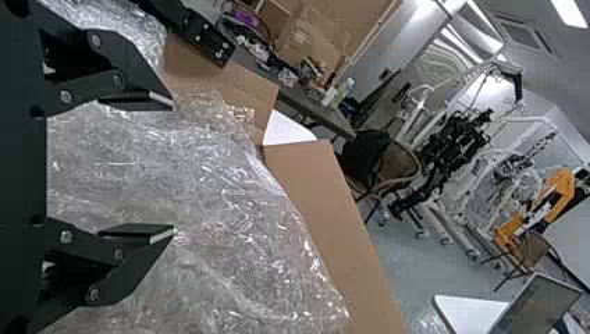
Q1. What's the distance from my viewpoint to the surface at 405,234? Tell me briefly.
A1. About 3.2 meters.

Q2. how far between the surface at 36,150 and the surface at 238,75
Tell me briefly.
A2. About 0.2 meters.

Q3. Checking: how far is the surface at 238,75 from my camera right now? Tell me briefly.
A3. Depth: 0.3 meters.

